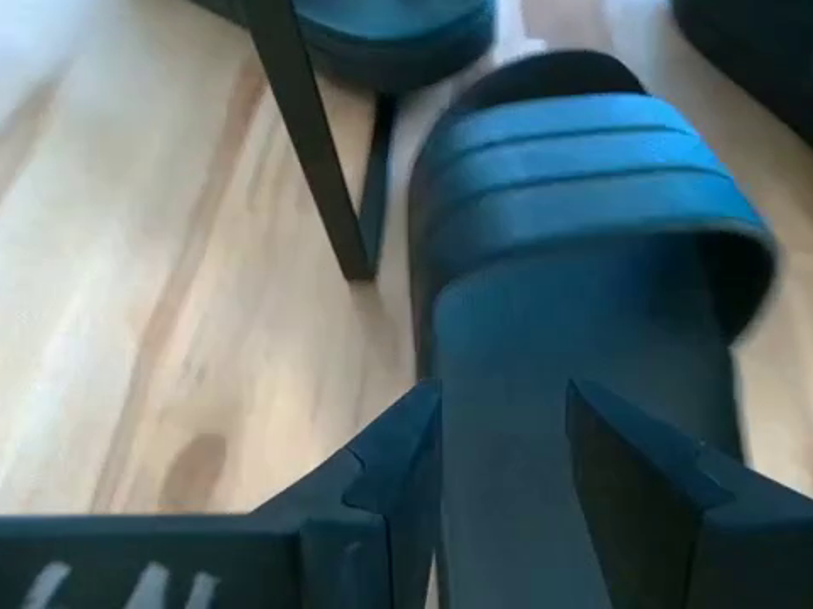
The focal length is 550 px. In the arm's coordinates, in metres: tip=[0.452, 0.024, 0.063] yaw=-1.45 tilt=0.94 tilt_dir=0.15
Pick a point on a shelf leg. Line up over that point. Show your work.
Shelf leg: at (314, 137)
Spot straight below the gripper: (501, 475)
Offset right in the image ≈ -0.046 m
Offset up in the image ≈ 0.067 m
Image right, in the arm's axes = (cos(yaw), sin(yaw)) = (cos(-1.45), sin(-1.45)) = (0.121, -0.993)
Image up, in the arm's axes = (-sin(yaw), cos(yaw)) = (0.993, 0.121)
Move = offset right × image right + offset up × image up = -0.046 × (0.121, -0.993) + 0.067 × (0.993, 0.121) = (0.061, 0.054) m
New position = tip + move = (0.452, 0.024) + (0.061, 0.054) = (0.513, 0.078) m
Distance to move = √(0.061² + 0.054²) = 0.081 m
Lined up to begin with (within 0.02 m)? 0.081 ≥ 0.02, so no
